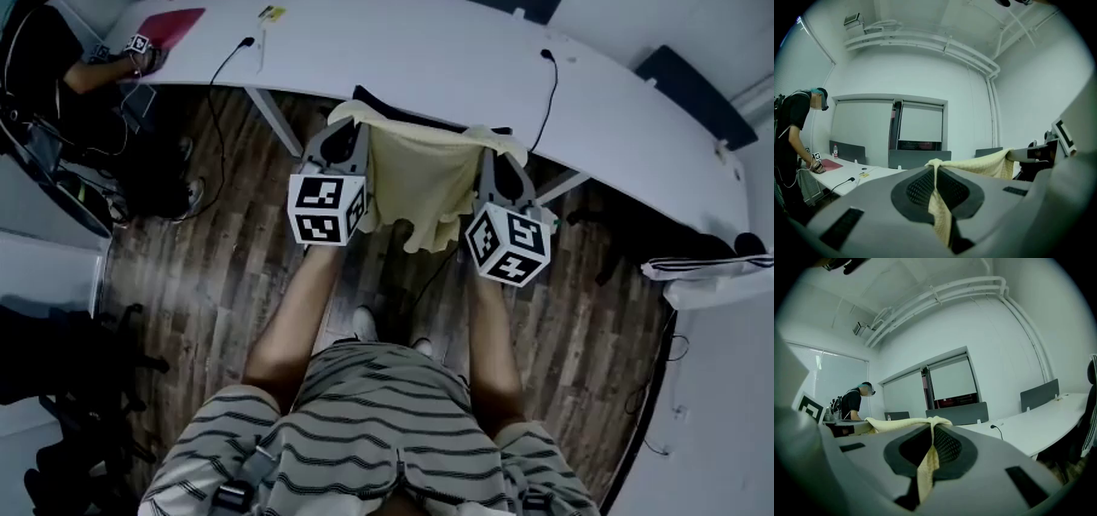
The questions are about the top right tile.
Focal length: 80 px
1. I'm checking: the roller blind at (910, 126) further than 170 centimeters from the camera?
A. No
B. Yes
A
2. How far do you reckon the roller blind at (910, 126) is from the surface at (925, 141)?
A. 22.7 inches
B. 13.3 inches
B
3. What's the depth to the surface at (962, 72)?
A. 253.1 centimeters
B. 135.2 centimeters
B
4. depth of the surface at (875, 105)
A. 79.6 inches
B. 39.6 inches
B
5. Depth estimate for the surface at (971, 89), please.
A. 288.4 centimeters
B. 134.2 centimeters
B
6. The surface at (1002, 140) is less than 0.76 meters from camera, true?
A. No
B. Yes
A
